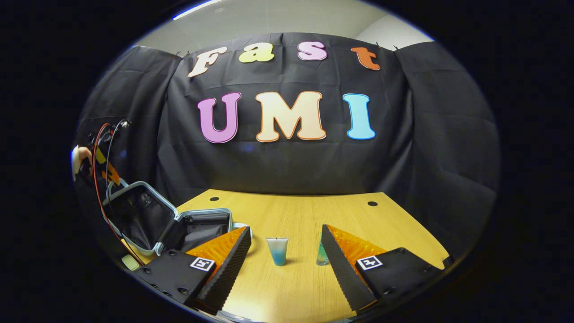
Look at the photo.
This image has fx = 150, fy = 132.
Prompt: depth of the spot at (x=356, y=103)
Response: around 677 millimetres

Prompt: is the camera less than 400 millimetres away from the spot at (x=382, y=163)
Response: no

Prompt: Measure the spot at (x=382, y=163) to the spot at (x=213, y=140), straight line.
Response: around 1023 millimetres

